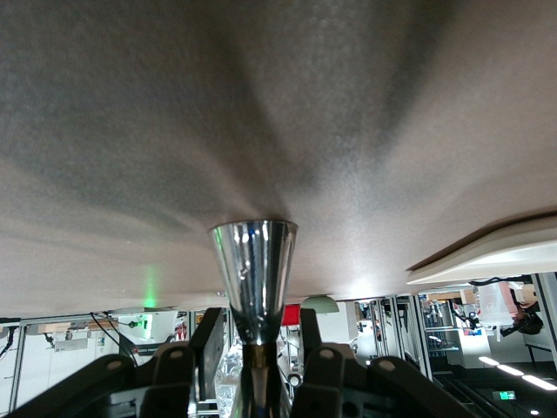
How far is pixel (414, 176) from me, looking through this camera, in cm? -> It's roughly 9.7 cm from the lens.
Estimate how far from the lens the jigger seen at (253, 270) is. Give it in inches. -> Looks like 5.4 in.
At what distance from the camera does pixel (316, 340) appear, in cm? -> It's 13.0 cm away.
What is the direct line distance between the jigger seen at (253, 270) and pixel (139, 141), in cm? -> Close to 8.1 cm.
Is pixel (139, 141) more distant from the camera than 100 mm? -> Nope.
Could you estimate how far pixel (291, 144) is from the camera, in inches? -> About 2.9 in.
